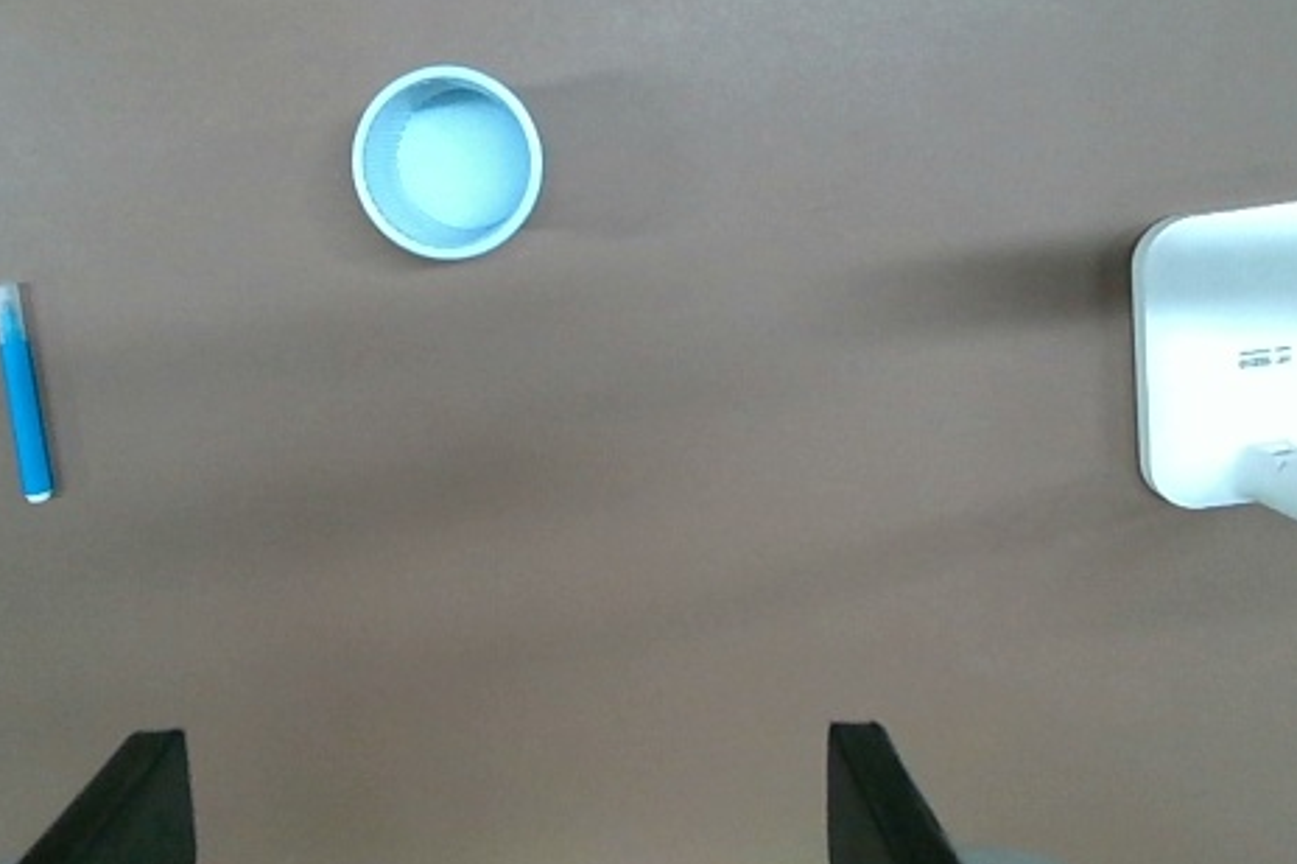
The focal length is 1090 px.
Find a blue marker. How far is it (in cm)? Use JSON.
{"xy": [6, 297], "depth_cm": 62.6}
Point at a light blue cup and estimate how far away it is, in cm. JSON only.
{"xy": [448, 157], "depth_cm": 59.4}
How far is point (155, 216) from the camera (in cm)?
61.7
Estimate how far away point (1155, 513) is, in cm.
63.3
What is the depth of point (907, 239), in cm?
60.5
